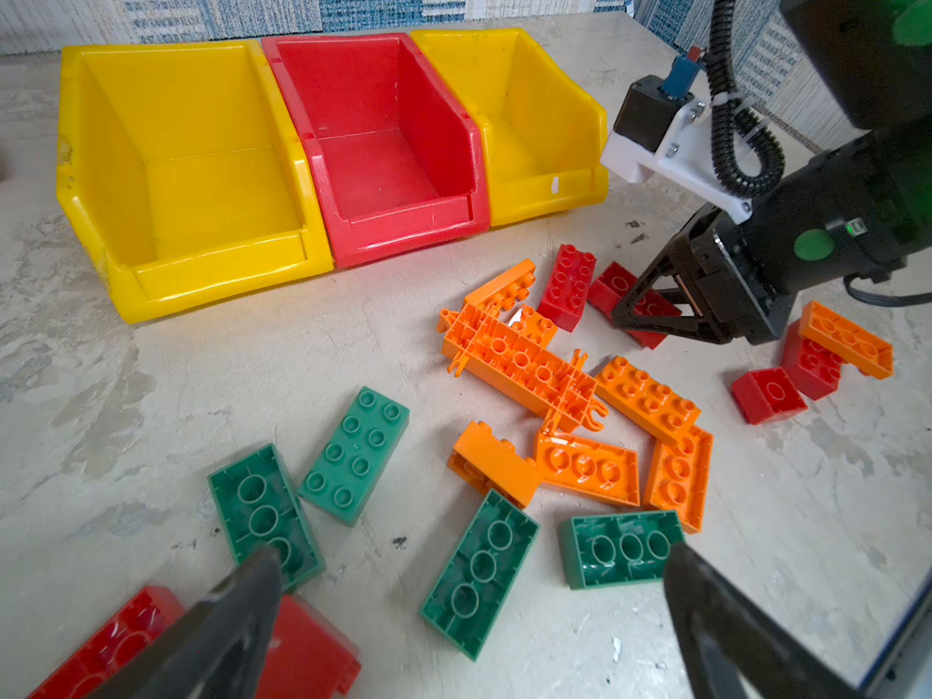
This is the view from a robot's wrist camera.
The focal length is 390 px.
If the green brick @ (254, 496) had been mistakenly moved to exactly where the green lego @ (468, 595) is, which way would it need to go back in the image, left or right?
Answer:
left
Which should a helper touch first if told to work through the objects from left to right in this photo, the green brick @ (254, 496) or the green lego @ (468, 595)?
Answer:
the green brick
